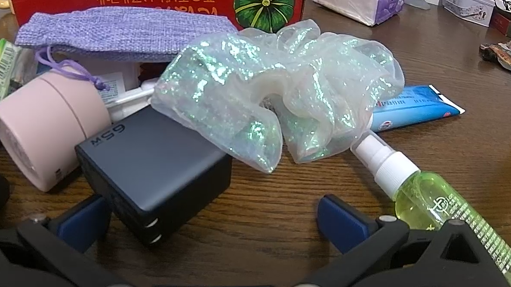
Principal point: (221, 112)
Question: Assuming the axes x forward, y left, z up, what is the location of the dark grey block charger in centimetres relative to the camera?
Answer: (13.8, 2.7, -1.7)

